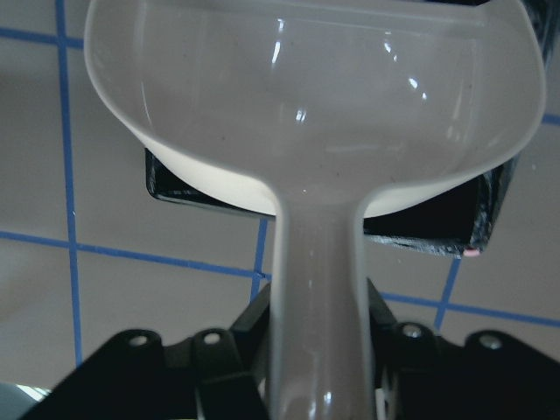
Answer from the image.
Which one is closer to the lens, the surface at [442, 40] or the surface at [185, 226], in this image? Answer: surface at [442, 40]
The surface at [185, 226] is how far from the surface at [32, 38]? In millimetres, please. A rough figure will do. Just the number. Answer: 264
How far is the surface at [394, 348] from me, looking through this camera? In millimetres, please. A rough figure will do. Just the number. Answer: 98
